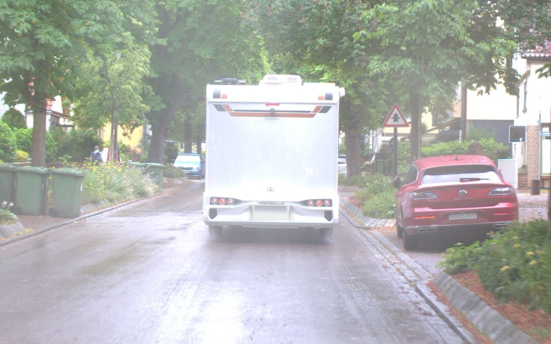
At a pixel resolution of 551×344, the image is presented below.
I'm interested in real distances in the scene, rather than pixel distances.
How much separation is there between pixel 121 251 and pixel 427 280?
5528mm

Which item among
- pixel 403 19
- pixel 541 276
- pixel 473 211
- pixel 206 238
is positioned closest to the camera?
pixel 541 276

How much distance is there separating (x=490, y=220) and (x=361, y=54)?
12.3 metres

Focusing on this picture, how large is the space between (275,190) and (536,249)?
937 cm

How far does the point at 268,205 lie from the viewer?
68.5ft

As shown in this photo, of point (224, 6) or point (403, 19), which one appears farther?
point (224, 6)

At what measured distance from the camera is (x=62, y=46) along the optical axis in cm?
3060

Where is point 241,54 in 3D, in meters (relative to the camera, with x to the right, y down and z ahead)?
(-1.48, -5.14, 57.01)

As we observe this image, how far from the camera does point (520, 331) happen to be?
33.4 ft

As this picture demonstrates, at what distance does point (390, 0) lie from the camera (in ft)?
107

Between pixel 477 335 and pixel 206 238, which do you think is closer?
pixel 477 335

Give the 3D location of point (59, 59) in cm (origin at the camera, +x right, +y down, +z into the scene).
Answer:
(-525, -272, 3141)

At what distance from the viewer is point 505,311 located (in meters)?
11.3

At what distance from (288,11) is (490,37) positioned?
5.85 meters

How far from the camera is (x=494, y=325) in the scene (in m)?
11.0

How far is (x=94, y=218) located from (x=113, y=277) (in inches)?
514

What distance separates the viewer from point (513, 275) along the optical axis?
11.3 meters

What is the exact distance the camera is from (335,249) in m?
20.6

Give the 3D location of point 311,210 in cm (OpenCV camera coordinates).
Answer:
(58, 61, 2086)

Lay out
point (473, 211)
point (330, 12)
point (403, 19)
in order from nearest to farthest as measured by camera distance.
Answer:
point (473, 211) < point (403, 19) < point (330, 12)

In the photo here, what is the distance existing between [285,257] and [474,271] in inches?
269

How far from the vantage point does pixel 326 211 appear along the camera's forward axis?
20.8 m

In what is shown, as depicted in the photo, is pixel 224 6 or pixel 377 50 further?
pixel 224 6
